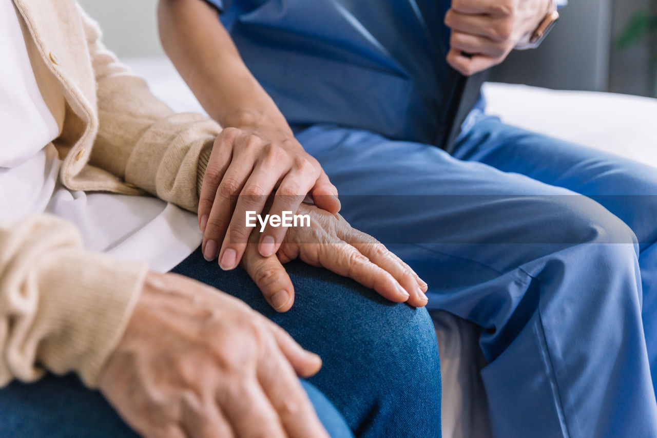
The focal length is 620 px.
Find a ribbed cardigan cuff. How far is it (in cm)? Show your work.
Location: (85, 309)
Opposite edges: (64, 372), (102, 254)
Span in the image = √((102 - 64)² + (372 - 254)²) = 124 px
Real span ≈ 8.5 cm
Distance from the camera = focal length × real span / span in the image = 620 × 8.5 / 124 = 42.5 cm
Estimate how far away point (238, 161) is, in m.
0.604
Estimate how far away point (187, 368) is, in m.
0.417
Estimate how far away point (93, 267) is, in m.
0.431
